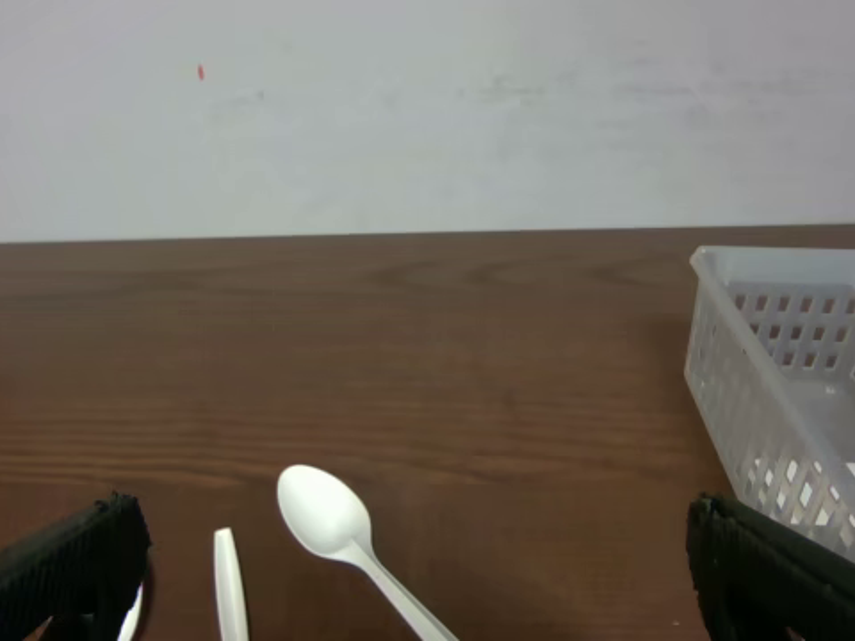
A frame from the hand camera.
TCP lateral offset to the white plastic utensil handle at [225, 563]: Left by 8.9 cm.
the white basket at [830, 373] left/right of gripper: Right.
gripper tip distance to the white spoon at [321, 506]: 21.9 cm.
the white basket at [830, 373] ahead of fingertips along the gripper's pointing direction: 24.3 cm.
